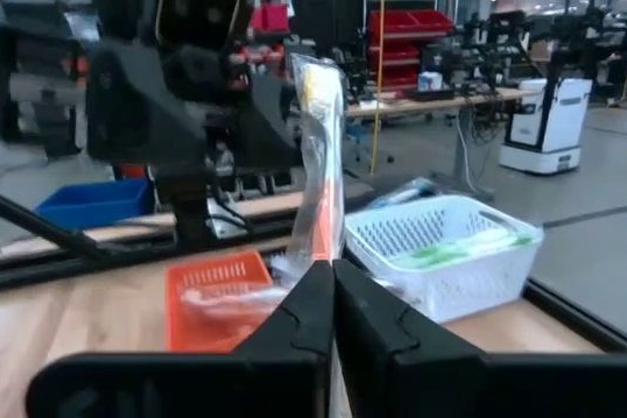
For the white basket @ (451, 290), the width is 18.9 centimetres.
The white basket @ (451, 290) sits 38.9 centimetres from the camera.
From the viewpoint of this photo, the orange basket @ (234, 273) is 47.0 centimetres away.
